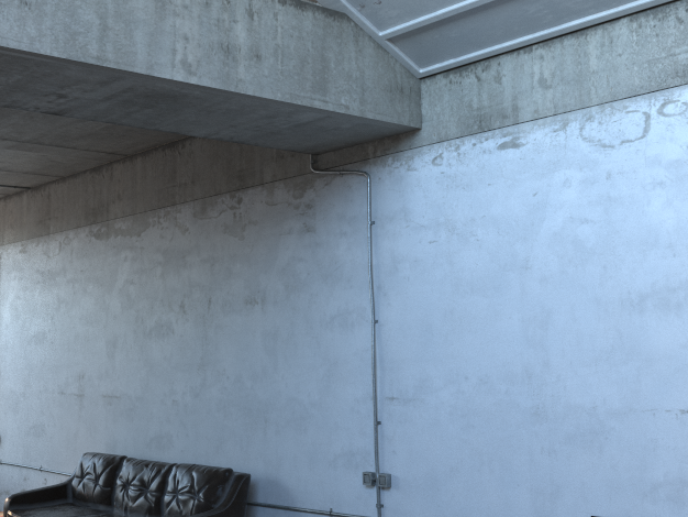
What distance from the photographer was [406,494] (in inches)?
260

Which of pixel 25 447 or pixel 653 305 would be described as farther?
pixel 25 447

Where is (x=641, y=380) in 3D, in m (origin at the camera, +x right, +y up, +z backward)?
(1.61, -0.66, -5.35)

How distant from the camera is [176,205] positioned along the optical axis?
29.0 ft

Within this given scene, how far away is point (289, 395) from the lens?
7.53 m

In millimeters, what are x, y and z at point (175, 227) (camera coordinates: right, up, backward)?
(-1536, 286, -8832)

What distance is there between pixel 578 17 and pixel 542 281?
1.56m

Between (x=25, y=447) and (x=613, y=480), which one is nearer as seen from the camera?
(x=613, y=480)

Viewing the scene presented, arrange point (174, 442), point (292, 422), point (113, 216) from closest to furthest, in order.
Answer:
point (292, 422) < point (174, 442) < point (113, 216)

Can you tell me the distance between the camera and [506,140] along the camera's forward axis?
6.10 meters

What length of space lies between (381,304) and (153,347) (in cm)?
301

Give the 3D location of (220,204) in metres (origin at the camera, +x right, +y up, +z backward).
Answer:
(-1.06, 0.47, -8.33)

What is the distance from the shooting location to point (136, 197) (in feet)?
30.7

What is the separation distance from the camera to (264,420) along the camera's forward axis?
25.4 feet

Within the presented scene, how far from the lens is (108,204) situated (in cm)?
976

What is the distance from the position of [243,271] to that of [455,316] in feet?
7.60

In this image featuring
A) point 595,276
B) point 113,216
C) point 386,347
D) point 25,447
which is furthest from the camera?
point 25,447

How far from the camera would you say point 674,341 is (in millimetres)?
5220

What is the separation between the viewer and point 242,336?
315 inches

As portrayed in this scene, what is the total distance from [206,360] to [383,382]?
7.05 feet

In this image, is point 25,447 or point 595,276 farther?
point 25,447

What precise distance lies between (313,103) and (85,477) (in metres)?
4.81

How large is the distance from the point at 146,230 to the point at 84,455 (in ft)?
7.28
